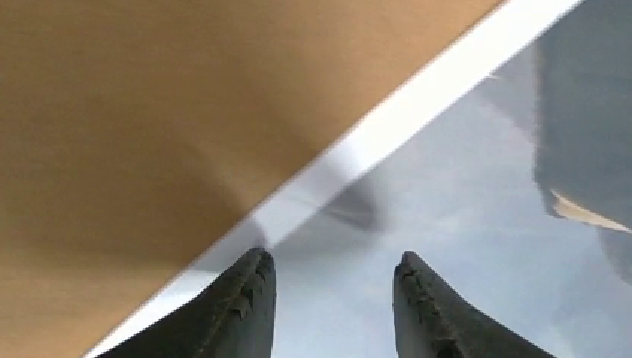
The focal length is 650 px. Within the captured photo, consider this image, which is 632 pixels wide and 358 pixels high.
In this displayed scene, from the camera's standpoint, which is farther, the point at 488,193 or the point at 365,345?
the point at 365,345

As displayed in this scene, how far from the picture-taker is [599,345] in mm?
220

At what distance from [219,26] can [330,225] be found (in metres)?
0.057

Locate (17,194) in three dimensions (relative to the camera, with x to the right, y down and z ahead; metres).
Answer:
(-0.055, 0.003, 0.120)

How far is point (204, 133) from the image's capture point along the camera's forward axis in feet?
0.399

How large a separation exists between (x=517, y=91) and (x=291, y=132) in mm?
50

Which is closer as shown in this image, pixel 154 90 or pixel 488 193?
pixel 154 90

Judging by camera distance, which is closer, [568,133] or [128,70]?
[128,70]

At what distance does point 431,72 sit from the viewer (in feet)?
0.414

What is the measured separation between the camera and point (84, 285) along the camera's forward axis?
0.139 m

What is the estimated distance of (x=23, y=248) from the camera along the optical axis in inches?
5.03

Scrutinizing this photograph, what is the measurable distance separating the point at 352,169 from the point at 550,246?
72 millimetres

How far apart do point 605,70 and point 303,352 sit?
0.105 metres

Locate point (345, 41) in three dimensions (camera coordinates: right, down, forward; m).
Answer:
(0.005, -0.025, 0.117)

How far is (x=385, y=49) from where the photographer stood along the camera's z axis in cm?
12.0

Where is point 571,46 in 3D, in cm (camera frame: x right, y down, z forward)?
(5.3, -2.7, 13.1)

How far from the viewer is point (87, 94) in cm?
11.0

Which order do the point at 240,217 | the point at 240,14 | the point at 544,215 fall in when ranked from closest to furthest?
the point at 240,14, the point at 240,217, the point at 544,215

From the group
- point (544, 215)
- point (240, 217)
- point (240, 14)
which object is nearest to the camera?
point (240, 14)

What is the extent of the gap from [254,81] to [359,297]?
74 mm

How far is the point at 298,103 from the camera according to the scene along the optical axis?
0.123m

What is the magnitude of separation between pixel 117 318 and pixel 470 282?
93mm

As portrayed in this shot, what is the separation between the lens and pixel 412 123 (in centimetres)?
13.3
